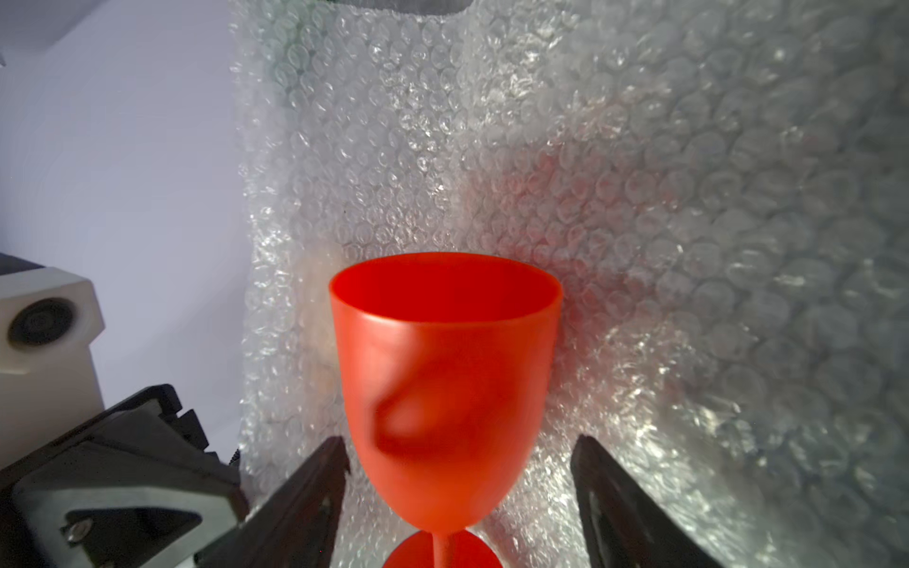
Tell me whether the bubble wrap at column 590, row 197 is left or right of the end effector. Going by the photo, right.
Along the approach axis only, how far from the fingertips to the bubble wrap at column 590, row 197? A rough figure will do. Roughly 2 in ahead of the tips.
